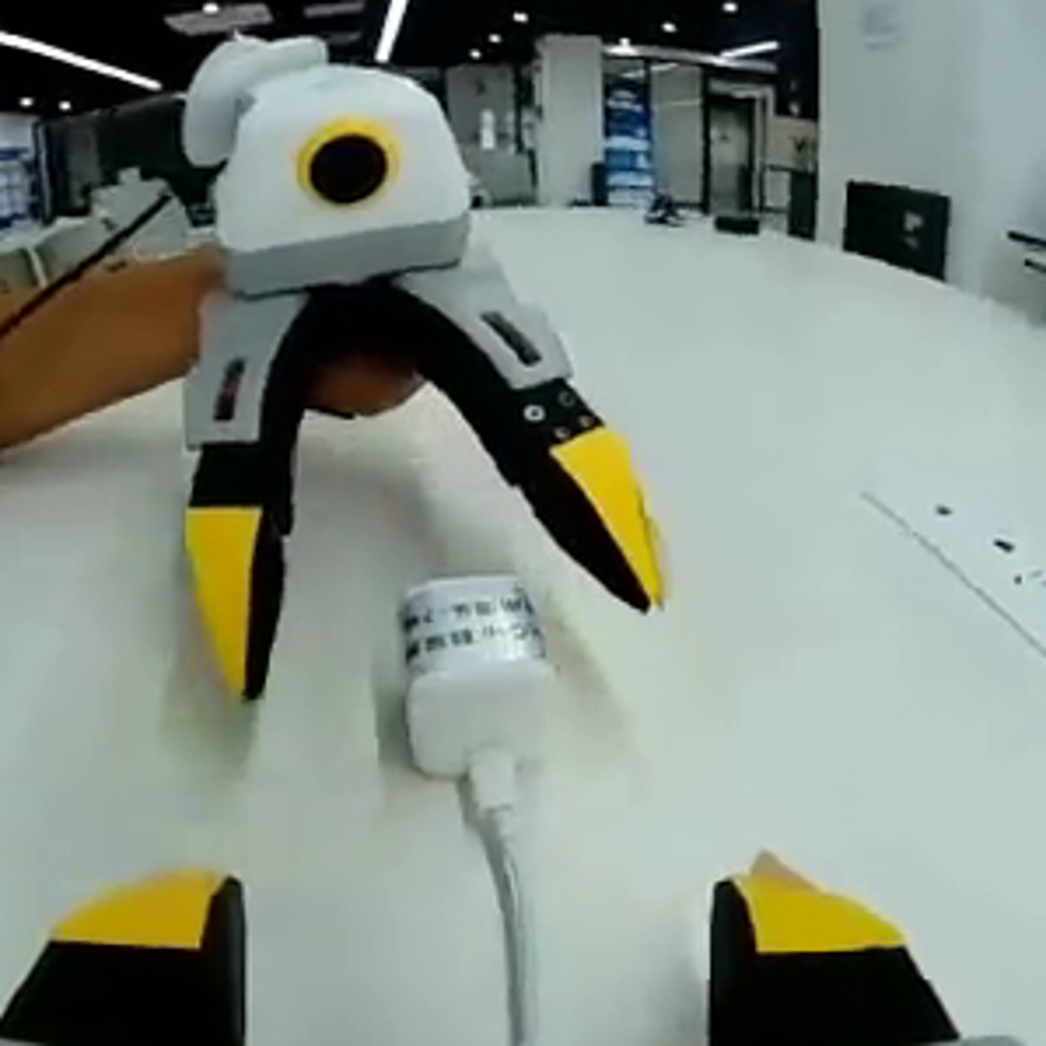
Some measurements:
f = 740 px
(1) The adapter: how wide in cm? A rough figure will do.
Solution: 3 centimeters
